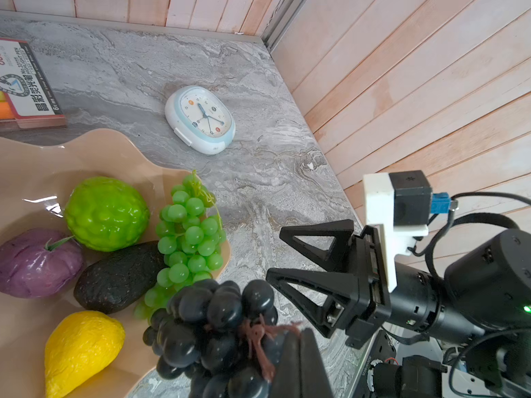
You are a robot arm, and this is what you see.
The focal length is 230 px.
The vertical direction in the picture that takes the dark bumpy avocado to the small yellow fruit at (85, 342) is down.
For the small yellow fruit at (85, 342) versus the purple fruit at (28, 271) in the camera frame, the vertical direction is down.
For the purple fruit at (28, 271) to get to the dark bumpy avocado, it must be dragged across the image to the right.
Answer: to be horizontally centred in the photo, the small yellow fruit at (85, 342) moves right.
